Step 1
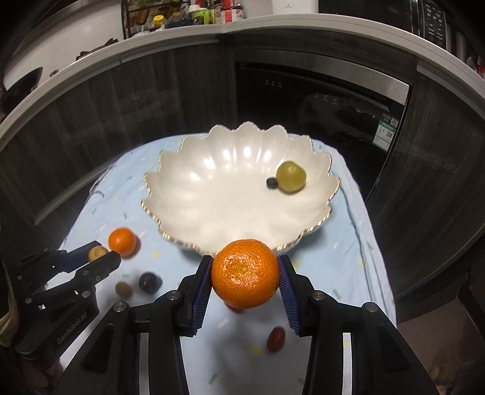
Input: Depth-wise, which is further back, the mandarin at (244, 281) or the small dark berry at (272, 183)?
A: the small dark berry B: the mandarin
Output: A
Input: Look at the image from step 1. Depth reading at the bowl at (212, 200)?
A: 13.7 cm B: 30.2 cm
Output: B
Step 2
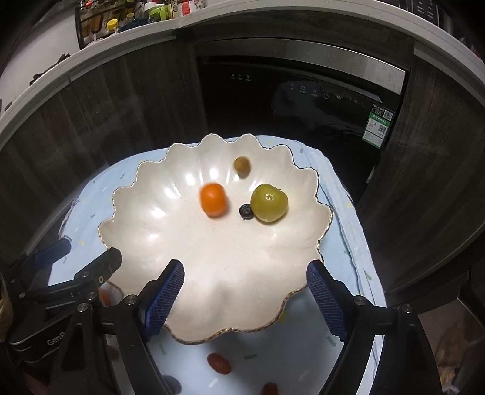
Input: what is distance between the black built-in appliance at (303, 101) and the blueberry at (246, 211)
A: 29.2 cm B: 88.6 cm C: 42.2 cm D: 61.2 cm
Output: A
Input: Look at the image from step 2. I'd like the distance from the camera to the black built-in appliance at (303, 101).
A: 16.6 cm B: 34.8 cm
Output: B
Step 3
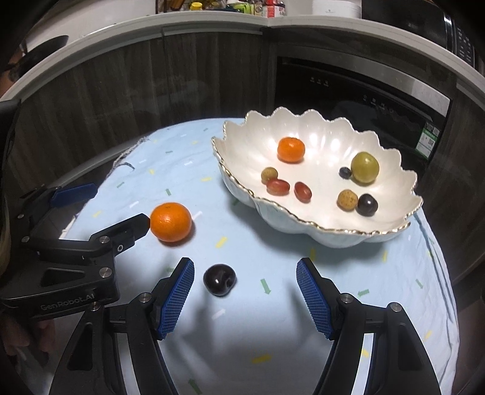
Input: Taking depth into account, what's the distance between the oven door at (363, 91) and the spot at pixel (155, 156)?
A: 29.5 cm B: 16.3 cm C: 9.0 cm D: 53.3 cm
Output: D
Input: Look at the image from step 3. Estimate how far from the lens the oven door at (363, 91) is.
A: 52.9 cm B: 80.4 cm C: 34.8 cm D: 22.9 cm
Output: C
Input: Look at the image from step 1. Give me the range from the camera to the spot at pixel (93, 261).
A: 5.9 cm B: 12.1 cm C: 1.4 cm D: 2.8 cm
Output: B
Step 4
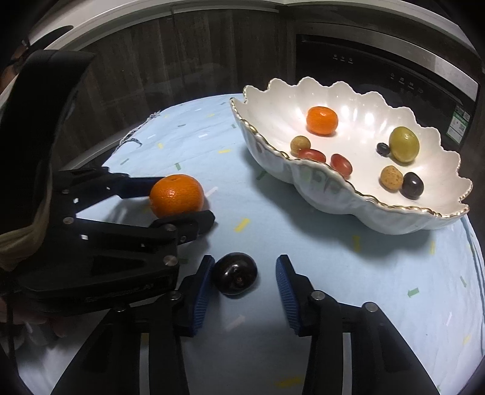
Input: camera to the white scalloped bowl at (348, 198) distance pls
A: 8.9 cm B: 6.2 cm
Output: A
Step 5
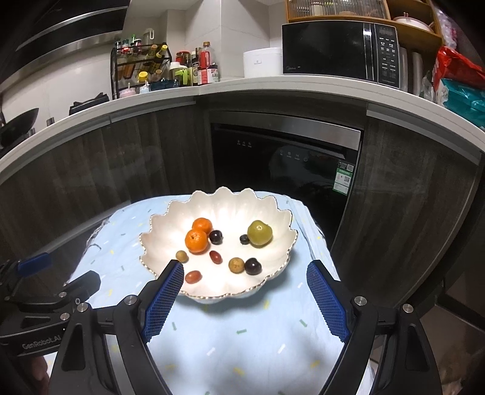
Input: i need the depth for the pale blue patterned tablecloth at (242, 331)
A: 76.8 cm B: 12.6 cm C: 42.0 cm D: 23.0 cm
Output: D
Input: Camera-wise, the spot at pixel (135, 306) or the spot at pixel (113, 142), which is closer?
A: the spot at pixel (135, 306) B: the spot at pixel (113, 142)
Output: A
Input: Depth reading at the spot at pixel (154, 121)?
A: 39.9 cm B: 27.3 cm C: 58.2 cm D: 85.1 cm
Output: C
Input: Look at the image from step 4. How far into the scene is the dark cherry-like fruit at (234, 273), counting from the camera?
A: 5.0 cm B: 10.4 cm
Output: B
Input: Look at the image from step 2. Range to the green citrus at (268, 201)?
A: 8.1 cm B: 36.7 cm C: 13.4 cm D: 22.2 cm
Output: D
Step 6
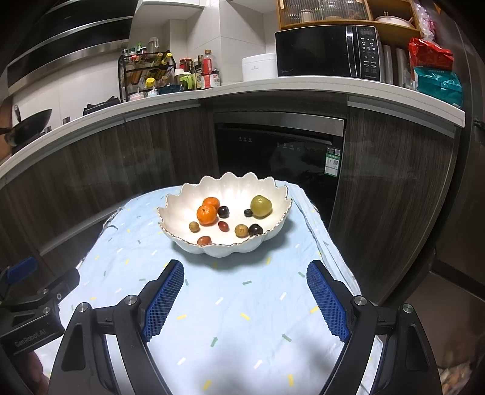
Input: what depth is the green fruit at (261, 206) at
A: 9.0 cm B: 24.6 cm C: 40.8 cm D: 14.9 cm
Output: C
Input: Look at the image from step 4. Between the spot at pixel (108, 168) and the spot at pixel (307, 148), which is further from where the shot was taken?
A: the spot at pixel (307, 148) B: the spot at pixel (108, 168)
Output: A
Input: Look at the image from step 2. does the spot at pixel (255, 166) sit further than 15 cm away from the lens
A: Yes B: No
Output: A
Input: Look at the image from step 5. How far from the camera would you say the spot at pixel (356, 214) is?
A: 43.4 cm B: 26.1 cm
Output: A
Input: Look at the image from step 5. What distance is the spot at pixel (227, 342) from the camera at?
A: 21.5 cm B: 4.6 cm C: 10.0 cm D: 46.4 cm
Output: A
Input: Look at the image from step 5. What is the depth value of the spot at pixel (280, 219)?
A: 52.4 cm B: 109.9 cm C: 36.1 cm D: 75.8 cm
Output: C
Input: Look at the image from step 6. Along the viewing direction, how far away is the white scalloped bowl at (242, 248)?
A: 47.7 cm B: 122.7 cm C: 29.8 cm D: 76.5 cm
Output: C
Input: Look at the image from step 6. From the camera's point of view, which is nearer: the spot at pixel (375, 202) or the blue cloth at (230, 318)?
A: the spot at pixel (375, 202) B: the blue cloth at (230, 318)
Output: B
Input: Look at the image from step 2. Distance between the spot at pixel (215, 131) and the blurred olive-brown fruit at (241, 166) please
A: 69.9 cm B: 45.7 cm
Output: B
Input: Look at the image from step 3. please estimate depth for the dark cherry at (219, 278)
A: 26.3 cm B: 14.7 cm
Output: B
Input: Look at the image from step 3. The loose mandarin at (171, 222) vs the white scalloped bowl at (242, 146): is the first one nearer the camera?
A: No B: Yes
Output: B
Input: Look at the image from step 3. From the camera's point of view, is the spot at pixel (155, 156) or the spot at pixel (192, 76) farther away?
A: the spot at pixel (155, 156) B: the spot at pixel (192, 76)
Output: B
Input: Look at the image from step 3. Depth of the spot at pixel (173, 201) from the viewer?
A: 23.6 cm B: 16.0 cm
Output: A
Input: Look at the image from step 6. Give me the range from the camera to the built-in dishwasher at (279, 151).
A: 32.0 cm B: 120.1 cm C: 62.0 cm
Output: C
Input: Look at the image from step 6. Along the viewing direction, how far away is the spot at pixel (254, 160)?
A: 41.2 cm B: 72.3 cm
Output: B
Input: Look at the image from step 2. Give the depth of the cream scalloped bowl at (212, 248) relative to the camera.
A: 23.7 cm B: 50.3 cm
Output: A
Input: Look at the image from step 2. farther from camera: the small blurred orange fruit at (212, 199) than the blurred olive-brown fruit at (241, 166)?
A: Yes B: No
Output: B
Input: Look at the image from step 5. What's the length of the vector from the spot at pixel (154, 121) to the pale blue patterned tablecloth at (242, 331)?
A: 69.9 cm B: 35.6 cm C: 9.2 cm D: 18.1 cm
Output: A
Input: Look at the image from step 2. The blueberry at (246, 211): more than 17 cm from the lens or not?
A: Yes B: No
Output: A
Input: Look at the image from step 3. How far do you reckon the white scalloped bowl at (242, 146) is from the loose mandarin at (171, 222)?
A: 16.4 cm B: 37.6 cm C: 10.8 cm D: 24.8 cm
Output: A
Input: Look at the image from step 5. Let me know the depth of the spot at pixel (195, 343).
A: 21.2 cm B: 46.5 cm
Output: A
